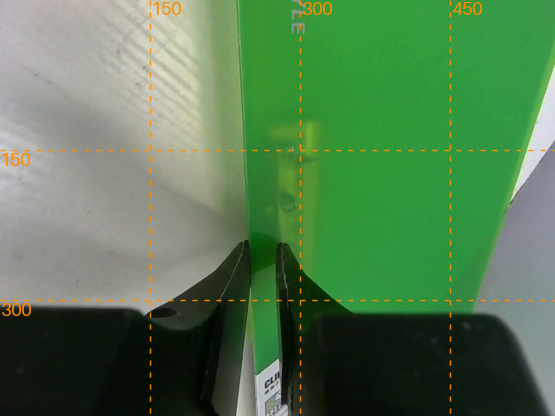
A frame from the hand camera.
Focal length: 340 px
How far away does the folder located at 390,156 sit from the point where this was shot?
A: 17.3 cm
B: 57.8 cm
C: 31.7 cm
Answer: A
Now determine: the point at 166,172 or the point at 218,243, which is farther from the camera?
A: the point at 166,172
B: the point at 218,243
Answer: B
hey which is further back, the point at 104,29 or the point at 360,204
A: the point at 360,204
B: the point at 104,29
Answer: A
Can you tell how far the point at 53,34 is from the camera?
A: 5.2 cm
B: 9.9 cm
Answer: B
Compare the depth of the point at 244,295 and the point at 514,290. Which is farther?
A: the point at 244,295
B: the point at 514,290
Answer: B
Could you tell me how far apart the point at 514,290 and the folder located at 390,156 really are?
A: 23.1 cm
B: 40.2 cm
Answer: A
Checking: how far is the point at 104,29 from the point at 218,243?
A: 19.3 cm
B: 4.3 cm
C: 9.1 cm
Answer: C
